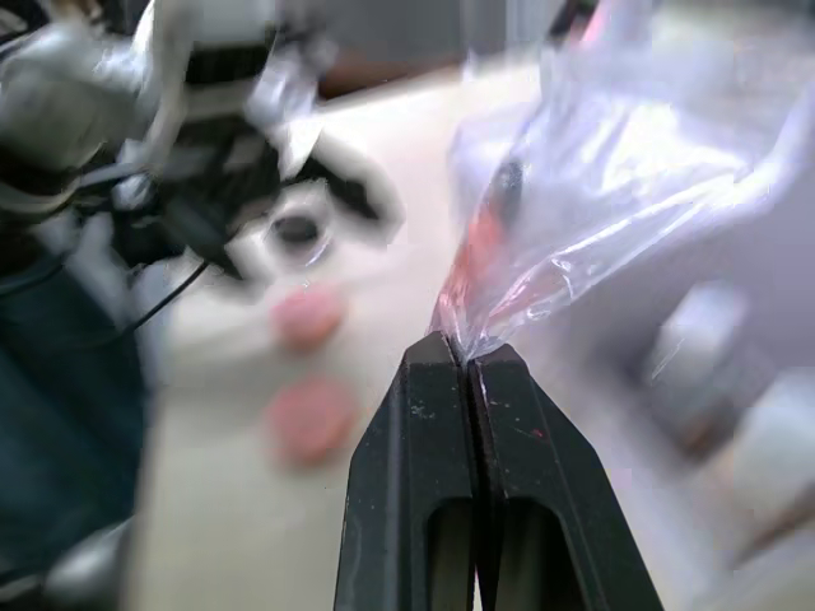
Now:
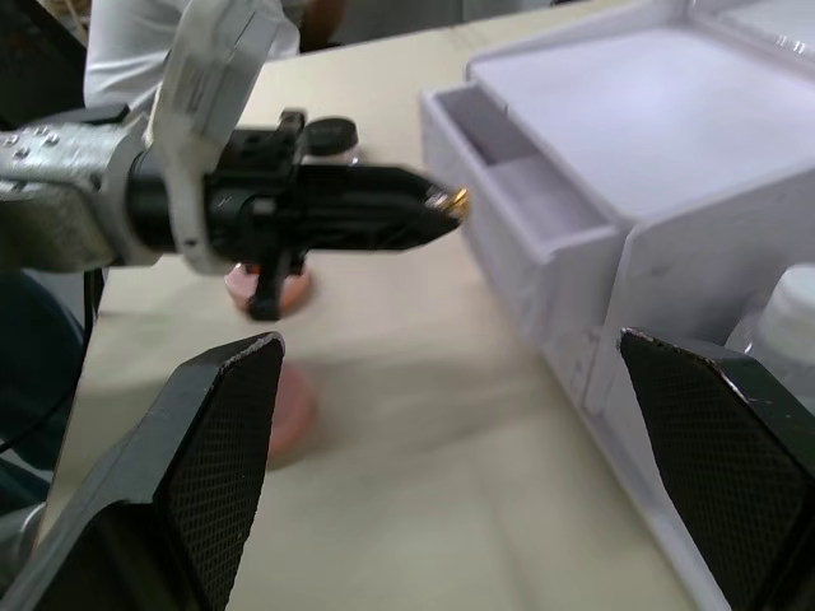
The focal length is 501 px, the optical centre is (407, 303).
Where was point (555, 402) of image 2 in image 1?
hidden
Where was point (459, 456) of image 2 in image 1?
hidden
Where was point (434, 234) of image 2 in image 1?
moved
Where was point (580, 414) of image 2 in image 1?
hidden
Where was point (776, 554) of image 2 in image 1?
on the gripper
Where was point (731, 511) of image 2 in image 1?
on the gripper
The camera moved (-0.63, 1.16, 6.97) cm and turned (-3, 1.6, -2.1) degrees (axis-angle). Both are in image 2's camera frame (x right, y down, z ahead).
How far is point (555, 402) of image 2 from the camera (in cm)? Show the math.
In image 1: hidden, so can't triangulate
Depth ≈ 24.7 cm
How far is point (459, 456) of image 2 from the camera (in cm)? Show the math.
In image 1: hidden, so can't triangulate
Depth ≈ 23.4 cm
